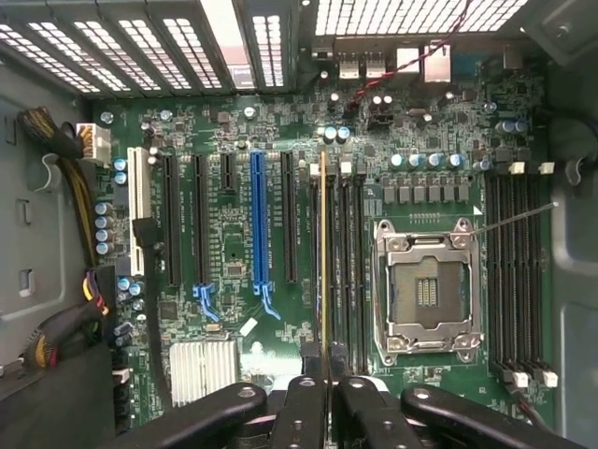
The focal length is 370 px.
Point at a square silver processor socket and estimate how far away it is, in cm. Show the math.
Location: (427, 285)
Edge pixels: (424, 233), (428, 352)
Span in pixels = √((428 - 424)² + (352 - 233)²) = 119 px
Physical span ≈ 8.4 cm
Depth = focal length · physical span / span in pixels = 370 · 8.4 / 119 = 26.1 cm
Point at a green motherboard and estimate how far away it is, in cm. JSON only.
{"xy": [234, 188], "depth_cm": 25.4}
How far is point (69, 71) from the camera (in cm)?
21.5
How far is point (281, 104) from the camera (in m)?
0.263
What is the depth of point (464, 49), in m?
0.244
